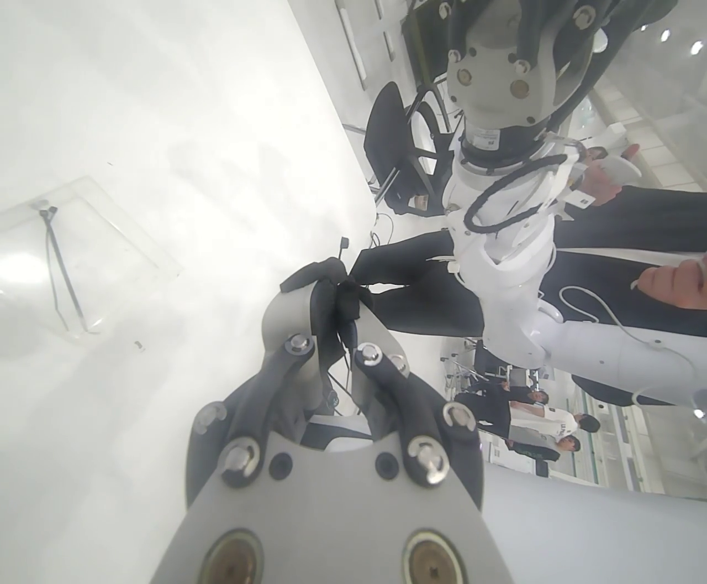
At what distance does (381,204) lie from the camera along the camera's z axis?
1.915 meters

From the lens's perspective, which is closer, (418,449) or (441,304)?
(418,449)

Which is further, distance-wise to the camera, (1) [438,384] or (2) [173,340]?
(1) [438,384]

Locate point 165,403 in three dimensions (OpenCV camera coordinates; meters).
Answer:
(-0.180, 0.117, 0.253)

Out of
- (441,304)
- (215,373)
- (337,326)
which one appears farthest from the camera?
(441,304)

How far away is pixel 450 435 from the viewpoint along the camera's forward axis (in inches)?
2.71

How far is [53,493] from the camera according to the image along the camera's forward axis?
0.626ft

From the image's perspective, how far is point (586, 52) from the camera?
126 millimetres

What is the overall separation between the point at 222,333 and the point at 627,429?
5972 millimetres

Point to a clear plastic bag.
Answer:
(110, 220)

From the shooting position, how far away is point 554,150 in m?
0.175

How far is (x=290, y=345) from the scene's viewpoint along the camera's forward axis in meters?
0.094

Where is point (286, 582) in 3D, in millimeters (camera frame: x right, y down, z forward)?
(-10, 52, 44)

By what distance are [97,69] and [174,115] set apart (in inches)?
2.39

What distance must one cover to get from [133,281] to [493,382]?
4.322 meters

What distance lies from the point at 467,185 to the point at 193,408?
36.5cm

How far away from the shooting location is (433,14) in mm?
2264

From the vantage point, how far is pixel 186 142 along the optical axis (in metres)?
0.278
